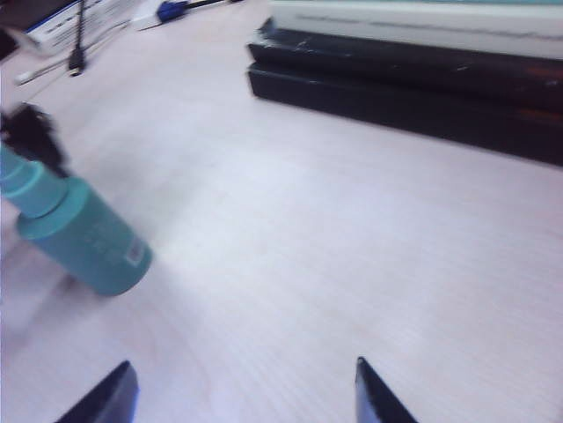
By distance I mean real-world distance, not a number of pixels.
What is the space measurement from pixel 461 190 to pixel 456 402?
0.123 m

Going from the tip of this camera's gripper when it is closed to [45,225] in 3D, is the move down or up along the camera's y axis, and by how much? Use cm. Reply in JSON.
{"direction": "up", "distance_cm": 2.9}

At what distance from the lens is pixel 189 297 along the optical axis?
0.831 ft

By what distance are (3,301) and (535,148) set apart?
0.377 m

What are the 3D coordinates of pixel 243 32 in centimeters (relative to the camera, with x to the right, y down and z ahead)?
(-5.0, -20.7, 46.7)

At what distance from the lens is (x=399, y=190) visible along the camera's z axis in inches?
10.26

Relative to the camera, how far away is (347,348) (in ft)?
0.676

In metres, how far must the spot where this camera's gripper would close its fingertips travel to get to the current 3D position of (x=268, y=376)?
0.123

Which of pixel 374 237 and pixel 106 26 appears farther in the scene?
pixel 106 26

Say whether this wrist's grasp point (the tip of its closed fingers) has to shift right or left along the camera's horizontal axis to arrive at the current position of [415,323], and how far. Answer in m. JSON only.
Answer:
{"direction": "right", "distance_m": 0.075}

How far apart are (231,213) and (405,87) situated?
0.150 metres

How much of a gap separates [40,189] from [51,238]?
0.087ft

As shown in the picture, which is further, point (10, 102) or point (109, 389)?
point (10, 102)

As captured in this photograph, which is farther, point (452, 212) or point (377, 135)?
point (377, 135)

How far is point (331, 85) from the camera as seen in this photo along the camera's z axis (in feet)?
1.009

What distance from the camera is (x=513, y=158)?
25.2cm

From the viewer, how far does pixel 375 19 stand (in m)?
0.280

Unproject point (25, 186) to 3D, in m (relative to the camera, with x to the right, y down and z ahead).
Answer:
(-0.133, -0.012, 0.205)

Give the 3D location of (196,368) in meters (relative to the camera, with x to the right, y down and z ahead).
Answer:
(-0.050, 0.088, 0.222)

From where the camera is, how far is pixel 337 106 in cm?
31.7

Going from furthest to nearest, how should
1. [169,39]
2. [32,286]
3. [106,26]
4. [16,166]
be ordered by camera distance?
[106,26] → [169,39] → [32,286] → [16,166]

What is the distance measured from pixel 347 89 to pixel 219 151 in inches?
4.58

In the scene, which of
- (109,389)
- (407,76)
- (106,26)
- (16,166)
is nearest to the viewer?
(109,389)

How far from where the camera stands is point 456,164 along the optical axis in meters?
0.261

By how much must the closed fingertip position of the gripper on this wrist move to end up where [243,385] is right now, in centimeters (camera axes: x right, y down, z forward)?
(-1.4, 5.4, 11.3)

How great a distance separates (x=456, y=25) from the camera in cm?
24.8

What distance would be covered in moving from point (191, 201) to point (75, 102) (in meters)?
0.266
